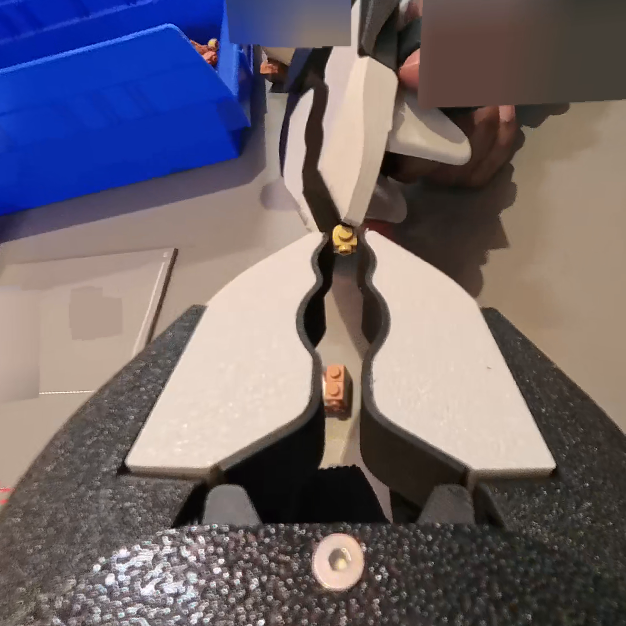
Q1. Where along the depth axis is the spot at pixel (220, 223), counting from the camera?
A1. 285 millimeters

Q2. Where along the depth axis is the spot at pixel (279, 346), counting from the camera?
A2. 86 millimeters

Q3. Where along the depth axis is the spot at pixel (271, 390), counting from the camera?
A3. 77 millimeters

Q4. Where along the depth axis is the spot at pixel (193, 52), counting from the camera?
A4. 234 millimeters

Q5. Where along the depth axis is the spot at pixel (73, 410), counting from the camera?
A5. 236 millimeters

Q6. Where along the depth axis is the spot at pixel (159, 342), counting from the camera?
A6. 88 millimeters

